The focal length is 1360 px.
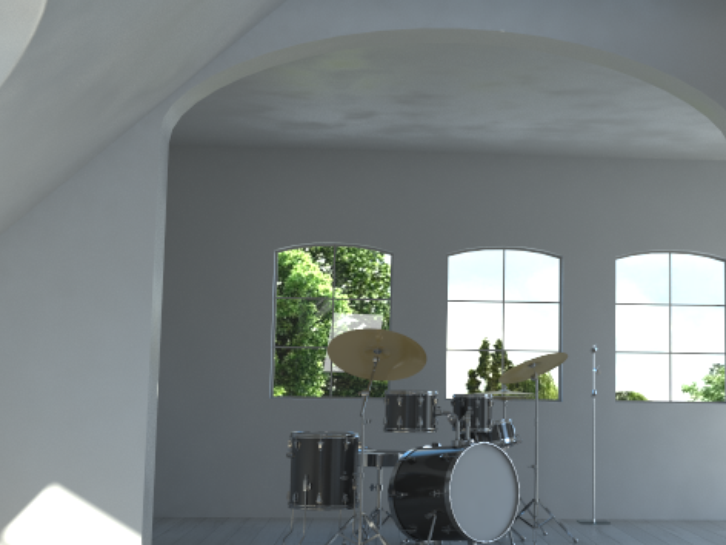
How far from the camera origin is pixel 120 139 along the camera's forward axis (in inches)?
234

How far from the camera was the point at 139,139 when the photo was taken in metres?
5.96

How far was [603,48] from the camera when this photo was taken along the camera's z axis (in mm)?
5965

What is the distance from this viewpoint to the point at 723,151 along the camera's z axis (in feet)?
35.1

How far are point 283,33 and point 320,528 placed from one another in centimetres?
502

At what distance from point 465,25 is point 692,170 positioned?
18.4ft

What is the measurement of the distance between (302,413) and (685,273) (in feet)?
11.0

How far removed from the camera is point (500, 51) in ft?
25.3

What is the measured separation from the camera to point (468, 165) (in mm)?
11135

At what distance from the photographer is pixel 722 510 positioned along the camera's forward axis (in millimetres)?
10880

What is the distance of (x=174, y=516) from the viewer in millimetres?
10936

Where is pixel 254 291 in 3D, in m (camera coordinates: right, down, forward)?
(-0.86, 0.15, 11.07)

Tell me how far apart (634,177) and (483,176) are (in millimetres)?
1253

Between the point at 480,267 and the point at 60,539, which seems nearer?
the point at 60,539

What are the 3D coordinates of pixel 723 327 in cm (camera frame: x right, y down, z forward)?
(299, 46, 1111)

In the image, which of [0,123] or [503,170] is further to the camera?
[503,170]

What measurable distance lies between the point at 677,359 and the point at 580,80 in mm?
3543

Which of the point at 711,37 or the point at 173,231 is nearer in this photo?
the point at 711,37

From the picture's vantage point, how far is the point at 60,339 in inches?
232

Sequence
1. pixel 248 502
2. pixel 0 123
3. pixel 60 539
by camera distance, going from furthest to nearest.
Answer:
1. pixel 248 502
2. pixel 60 539
3. pixel 0 123

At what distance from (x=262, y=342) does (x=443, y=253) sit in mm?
1617

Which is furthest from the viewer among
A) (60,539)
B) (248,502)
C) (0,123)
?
(248,502)

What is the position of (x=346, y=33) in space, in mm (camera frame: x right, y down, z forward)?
(-70, -1050, 5982)
